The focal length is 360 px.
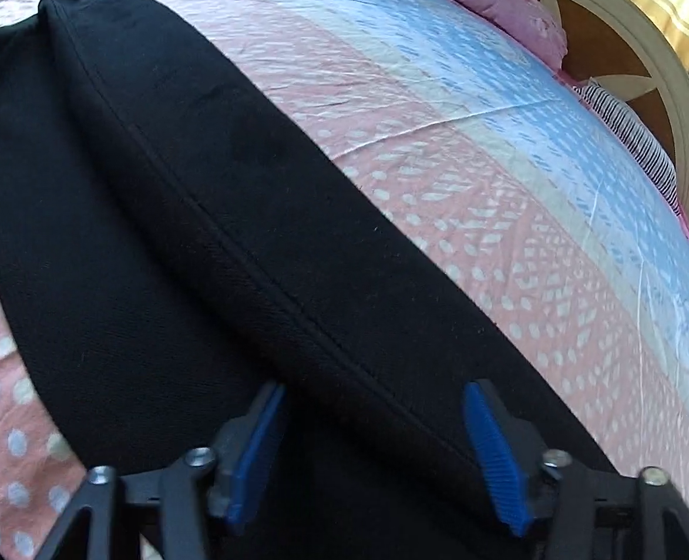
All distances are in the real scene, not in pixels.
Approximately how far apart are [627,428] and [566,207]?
0.870 feet

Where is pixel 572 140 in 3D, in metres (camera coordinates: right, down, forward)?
(0.437, -0.279, 0.561)

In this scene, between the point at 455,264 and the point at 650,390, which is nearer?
the point at 455,264

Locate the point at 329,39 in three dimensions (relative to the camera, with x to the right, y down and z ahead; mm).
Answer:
(-23, -284, 357)

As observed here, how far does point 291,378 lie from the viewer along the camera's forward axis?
0.130 meters

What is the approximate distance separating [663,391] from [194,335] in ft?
1.465

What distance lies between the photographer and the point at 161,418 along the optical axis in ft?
0.358

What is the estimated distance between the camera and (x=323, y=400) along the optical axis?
128 mm

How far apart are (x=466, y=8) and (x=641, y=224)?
41.02 inches

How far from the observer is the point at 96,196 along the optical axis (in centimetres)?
14.2

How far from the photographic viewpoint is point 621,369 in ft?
0.801

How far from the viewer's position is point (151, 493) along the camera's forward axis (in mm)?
62

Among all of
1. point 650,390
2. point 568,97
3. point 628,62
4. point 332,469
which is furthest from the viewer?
point 628,62

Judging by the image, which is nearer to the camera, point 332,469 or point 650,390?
point 332,469

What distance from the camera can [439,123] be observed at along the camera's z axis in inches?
13.23

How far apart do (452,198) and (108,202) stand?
23.3 cm

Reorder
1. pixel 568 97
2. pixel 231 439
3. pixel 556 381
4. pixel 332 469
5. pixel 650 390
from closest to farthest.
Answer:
pixel 231 439
pixel 332 469
pixel 556 381
pixel 650 390
pixel 568 97

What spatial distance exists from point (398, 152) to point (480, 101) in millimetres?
256

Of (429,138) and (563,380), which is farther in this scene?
(429,138)

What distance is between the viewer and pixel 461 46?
590 mm

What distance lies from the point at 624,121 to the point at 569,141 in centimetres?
90.6

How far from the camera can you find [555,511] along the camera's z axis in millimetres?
50

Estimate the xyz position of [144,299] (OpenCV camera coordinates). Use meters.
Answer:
(-0.081, 0.007, 0.129)
